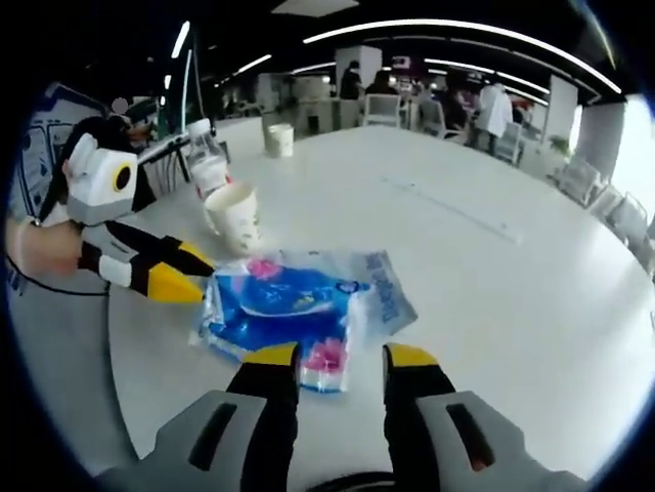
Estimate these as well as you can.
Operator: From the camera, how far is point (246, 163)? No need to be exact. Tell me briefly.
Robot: Roughly 0.57 meters.
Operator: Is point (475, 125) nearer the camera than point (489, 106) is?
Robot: No.
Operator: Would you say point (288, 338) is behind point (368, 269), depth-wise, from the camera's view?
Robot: No.
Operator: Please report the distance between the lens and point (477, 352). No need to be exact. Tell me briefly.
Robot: The camera is 0.16 meters from point (477, 352).
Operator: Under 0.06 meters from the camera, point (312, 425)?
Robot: No.
